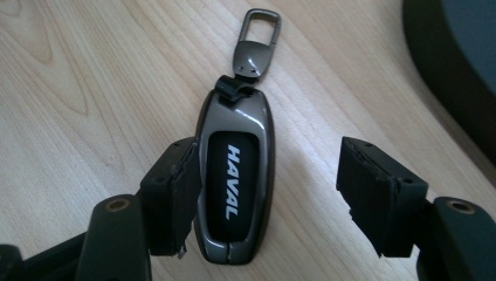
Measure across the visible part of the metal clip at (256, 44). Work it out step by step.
Real size: about 1.9 cm
Edges: (239, 39), (272, 50)
Size in pixels = sqrt((272 - 239)^2 + (50 - 39)^2) = 35 px
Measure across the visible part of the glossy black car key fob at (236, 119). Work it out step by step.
Real size: about 11.9 cm
Edges: (231, 264), (240, 37)
Size in pixels = sqrt((240 - 231)^2 + (264 - 37)^2) = 227 px
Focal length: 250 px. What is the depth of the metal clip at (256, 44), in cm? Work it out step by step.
Depth = focal length * real size / size in pixels = 250 * 1.9 / 35 = 13.6 cm
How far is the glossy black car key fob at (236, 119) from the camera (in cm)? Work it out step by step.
Depth = focal length * real size / size in pixels = 250 * 11.9 / 227 = 13.1 cm
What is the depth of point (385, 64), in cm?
14.5
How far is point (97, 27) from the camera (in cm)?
15.0
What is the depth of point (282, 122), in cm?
14.2
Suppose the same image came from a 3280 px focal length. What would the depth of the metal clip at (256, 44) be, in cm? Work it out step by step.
Depth = focal length * real size / size in pixels = 3280 * 1.9 / 35 = 178.1 cm
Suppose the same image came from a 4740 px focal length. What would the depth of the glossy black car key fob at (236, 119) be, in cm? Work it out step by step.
Depth = focal length * real size / size in pixels = 4740 * 11.9 / 227 = 248.5 cm
